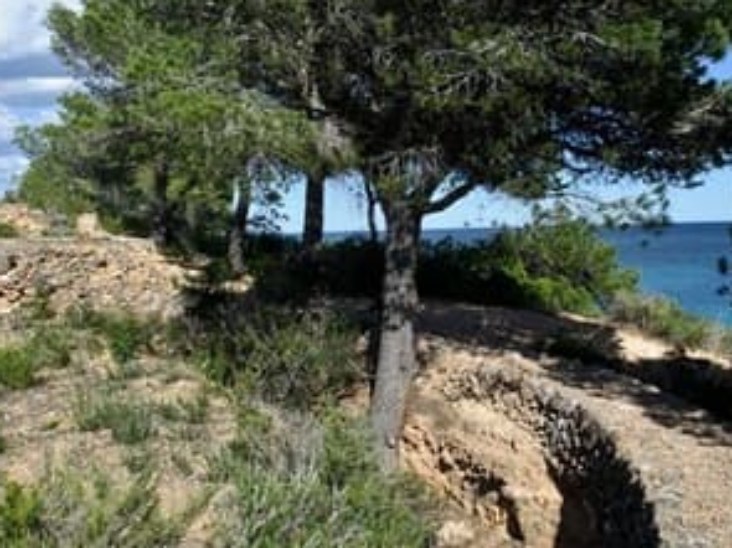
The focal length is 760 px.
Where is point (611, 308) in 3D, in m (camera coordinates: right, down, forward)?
(4.47, 0.62, 13.82)

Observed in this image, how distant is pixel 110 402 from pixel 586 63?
567 centimetres

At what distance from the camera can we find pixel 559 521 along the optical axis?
698 centimetres

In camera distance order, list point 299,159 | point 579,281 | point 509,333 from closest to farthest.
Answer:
1. point 299,159
2. point 509,333
3. point 579,281

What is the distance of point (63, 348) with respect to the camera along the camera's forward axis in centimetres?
982

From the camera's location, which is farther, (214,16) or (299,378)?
(299,378)

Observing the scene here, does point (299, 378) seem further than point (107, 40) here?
Yes

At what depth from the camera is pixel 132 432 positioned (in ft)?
24.1

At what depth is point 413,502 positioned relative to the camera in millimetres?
7254

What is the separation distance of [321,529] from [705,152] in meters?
4.87

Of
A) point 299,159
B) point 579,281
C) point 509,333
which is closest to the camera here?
point 299,159

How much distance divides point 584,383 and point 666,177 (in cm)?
231

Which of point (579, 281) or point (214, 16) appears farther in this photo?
point (579, 281)

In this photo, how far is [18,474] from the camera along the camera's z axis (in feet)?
21.8

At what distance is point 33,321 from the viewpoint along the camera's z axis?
11.6 m

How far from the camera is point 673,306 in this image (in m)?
13.6

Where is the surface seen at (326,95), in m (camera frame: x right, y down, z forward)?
(-0.38, -1.70, 7.10)

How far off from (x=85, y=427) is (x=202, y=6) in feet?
14.0

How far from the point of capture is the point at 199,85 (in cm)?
623

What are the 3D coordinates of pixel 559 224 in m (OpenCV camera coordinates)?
(1.83, -0.48, 7.13)

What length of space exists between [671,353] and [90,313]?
853 centimetres

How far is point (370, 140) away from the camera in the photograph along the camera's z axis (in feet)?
23.5

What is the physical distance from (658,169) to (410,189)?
94.4 inches
